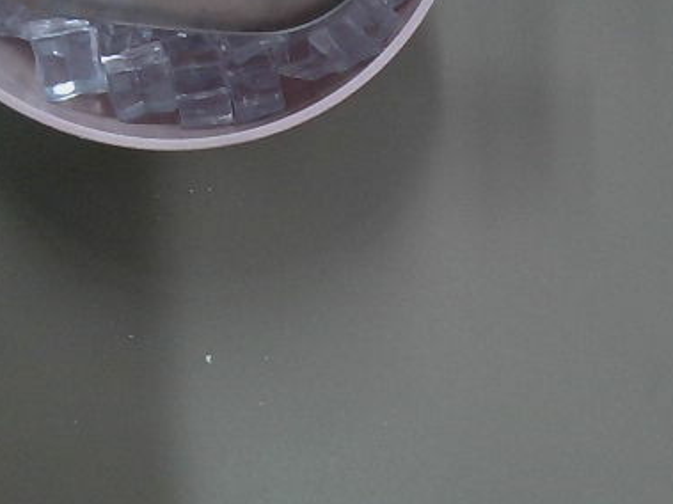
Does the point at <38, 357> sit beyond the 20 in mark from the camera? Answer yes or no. No.
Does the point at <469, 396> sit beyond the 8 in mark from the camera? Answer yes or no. Yes.
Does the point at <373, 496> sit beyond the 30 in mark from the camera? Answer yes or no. No.
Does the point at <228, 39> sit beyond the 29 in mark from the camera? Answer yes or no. No.
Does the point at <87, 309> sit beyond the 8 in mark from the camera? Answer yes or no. Yes.
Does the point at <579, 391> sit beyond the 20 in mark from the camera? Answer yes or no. No.
